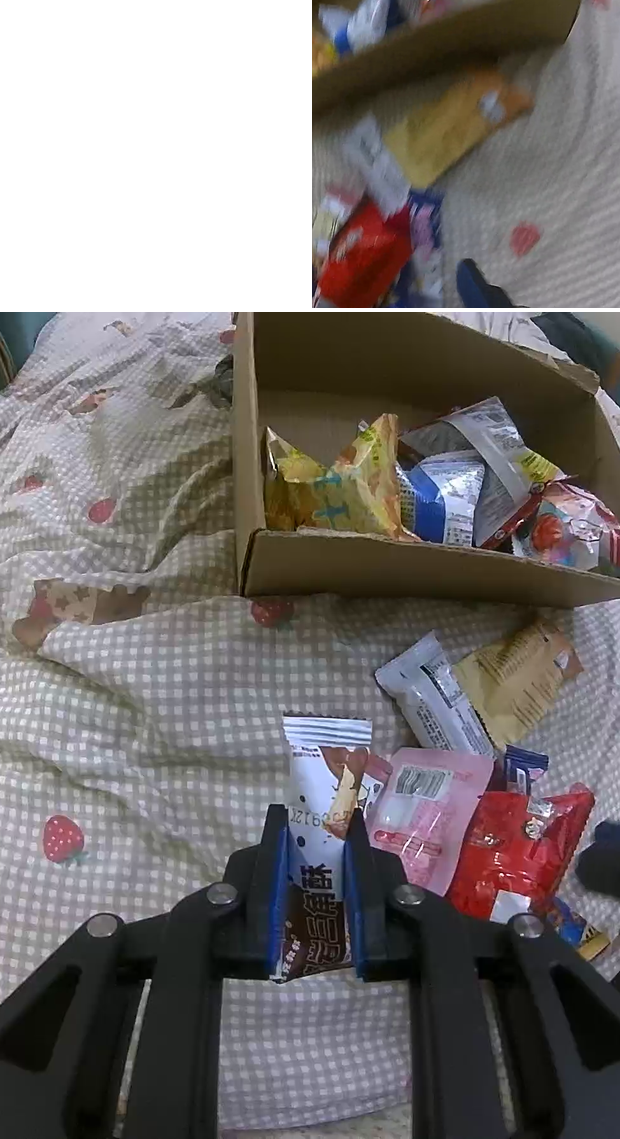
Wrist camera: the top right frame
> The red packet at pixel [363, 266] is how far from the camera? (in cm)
It's about 12.0 cm away.
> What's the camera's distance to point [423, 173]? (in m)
The depth is 0.179 m.
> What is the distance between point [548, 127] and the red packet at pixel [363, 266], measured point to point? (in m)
Just about 0.147 m.
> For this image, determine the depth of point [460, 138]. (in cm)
Estimated at 17.1 cm.
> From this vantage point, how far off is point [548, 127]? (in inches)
The camera is 6.7 in from point [548, 127].
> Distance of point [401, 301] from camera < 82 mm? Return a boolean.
False
